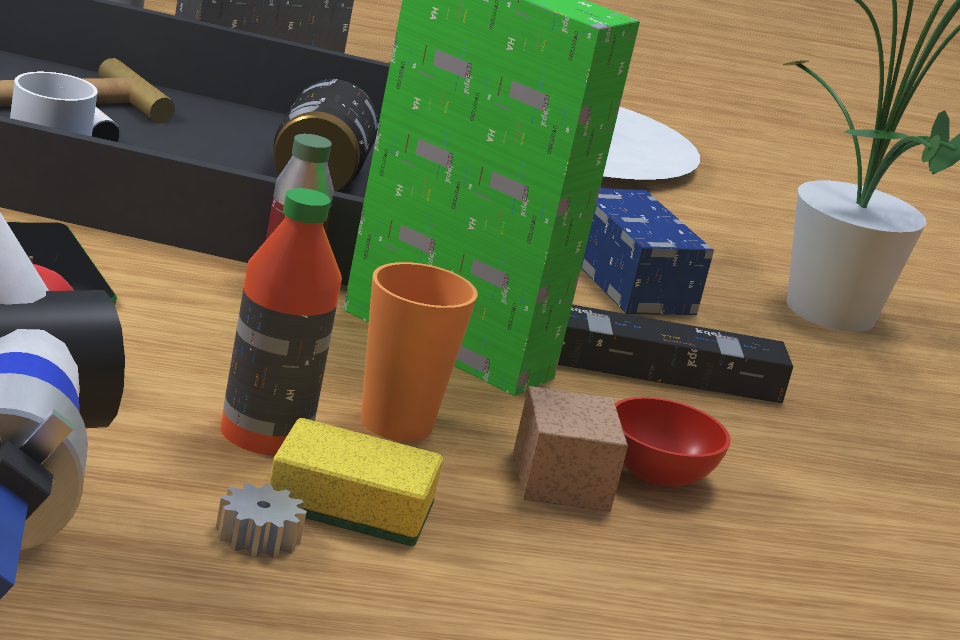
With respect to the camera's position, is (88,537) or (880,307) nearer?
(88,537)

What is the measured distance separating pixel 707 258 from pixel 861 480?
0.293 m

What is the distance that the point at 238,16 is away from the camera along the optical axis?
2111 mm

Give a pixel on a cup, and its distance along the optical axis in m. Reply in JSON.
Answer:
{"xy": [412, 346], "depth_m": 1.430}

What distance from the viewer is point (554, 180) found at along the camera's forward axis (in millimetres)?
1509

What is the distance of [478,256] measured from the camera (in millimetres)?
1565

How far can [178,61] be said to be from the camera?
2.053 meters

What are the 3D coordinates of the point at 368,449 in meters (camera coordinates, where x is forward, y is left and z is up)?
(1.365, 0.074, -0.086)

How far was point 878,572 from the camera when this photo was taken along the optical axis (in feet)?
4.703

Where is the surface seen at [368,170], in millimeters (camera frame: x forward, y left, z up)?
(1962, 107, 143)

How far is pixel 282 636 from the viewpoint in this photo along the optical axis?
1210mm

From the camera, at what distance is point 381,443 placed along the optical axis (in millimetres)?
1376

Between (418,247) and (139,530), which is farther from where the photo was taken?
(418,247)

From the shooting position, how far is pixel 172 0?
2.358 m

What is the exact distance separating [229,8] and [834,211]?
2.230 ft

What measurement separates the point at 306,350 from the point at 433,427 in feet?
0.504

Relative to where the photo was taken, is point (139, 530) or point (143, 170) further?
point (143, 170)

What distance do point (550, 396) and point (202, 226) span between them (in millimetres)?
391

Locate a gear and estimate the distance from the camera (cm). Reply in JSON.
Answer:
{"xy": [260, 520], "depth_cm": 128.2}
